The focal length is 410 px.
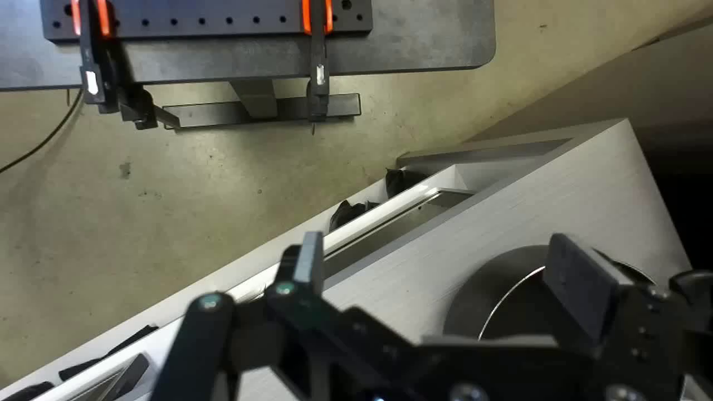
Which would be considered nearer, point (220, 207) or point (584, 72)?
point (220, 207)

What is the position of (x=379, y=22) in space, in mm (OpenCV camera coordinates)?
(24, -187, 426)

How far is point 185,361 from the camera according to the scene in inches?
3.44

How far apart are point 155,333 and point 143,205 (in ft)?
1.984

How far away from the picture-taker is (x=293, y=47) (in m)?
0.408

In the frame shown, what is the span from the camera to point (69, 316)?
1.380 metres

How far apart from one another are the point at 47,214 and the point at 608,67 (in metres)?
1.968

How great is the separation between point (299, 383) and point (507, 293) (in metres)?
0.344

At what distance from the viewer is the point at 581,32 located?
1596mm

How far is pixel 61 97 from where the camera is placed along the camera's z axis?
52.11 inches

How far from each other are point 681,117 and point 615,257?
241 millimetres

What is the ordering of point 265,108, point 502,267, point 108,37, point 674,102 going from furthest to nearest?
point 265,108, point 674,102, point 502,267, point 108,37

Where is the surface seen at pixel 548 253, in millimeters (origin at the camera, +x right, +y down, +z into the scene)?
(76, 21, 161)

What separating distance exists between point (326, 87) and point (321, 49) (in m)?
0.036

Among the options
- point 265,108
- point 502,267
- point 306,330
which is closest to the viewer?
point 306,330

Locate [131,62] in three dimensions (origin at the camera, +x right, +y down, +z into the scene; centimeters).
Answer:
(-21.4, -13.2, 38.8)

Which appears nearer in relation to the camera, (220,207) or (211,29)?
(211,29)

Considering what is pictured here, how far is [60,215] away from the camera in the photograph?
135.3 centimetres

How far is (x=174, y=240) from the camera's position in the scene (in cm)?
141.2

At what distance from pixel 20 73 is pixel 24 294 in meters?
1.329

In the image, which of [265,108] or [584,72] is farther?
[584,72]

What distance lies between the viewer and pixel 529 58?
1567 millimetres

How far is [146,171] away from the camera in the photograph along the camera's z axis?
1.381m
